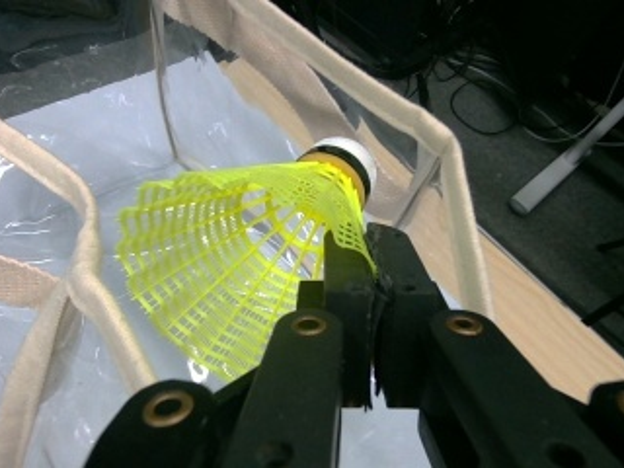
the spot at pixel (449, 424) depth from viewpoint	2.7 inches
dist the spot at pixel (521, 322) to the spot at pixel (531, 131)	55.4 inches
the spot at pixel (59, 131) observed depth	14.0 inches
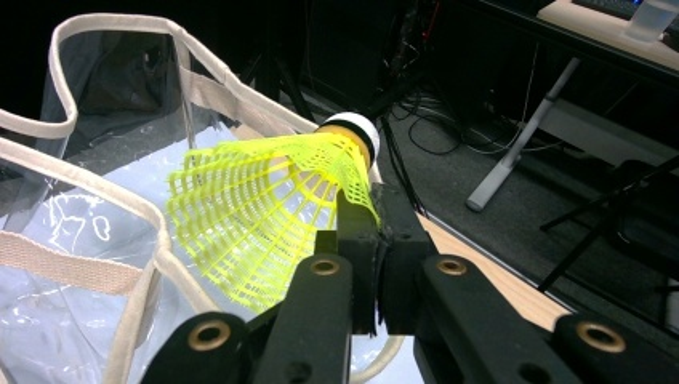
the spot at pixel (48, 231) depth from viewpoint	13.3 inches
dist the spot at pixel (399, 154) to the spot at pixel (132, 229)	50.7 inches
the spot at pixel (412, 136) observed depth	66.3 inches
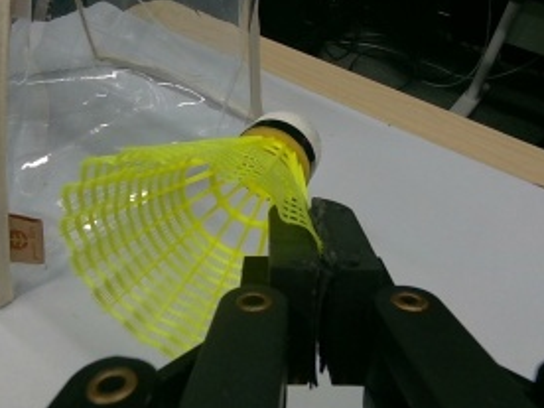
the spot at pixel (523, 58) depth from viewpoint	60.4 inches
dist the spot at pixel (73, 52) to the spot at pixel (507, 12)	55.5 inches
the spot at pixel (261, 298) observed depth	2.8 inches
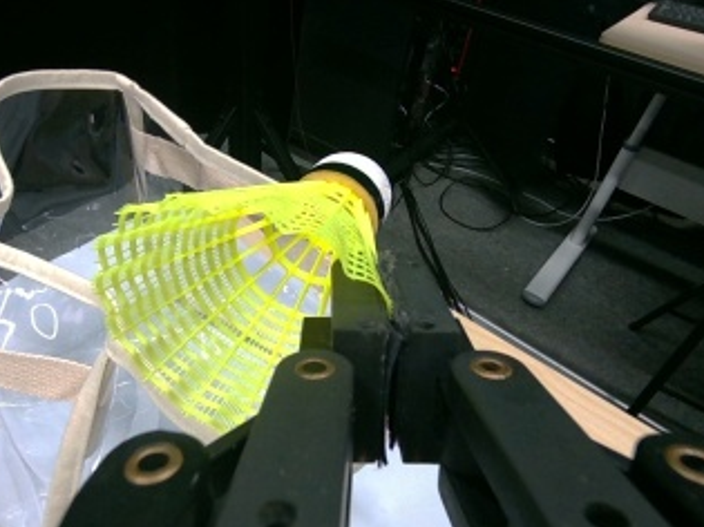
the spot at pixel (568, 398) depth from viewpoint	17.5 inches
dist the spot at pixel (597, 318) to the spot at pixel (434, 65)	40.1 inches
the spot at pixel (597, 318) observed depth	56.2 inches
